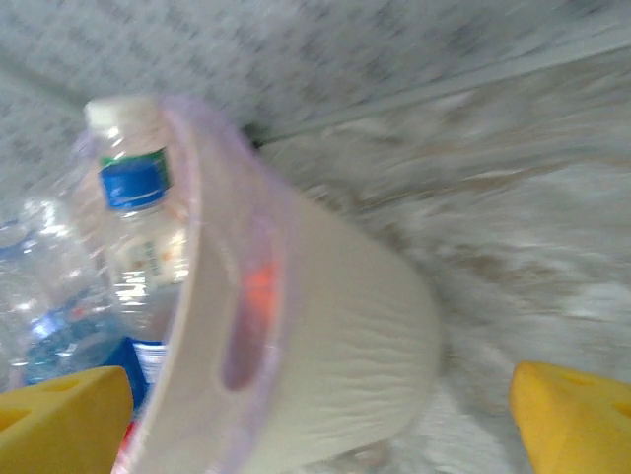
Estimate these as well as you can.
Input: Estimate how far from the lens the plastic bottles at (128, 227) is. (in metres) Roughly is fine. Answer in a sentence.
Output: The range from the camera to the plastic bottles at (128, 227) is 0.21 meters.
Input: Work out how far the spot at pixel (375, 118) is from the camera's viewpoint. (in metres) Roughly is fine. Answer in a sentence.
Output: The estimated depth of the spot at pixel (375, 118) from the camera is 0.53 meters.
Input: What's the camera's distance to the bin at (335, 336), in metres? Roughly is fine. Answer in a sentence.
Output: The range from the camera to the bin at (335, 336) is 0.24 meters.
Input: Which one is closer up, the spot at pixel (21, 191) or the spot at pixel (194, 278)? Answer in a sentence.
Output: From the camera's viewpoint, the closer of the spot at pixel (21, 191) and the spot at pixel (194, 278) is the spot at pixel (194, 278).
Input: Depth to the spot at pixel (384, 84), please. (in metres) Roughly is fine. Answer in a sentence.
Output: Along the camera's viewing axis, the spot at pixel (384, 84) is 0.53 meters out.
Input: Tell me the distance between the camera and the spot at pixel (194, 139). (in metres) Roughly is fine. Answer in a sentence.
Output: The image puts the spot at pixel (194, 139) at a depth of 0.19 meters.
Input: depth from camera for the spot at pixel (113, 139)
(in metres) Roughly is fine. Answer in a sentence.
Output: The z-distance from the camera to the spot at pixel (113, 139) is 0.22 meters.
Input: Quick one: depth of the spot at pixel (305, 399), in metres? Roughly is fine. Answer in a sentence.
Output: The spot at pixel (305, 399) appears at a camera distance of 0.22 meters.
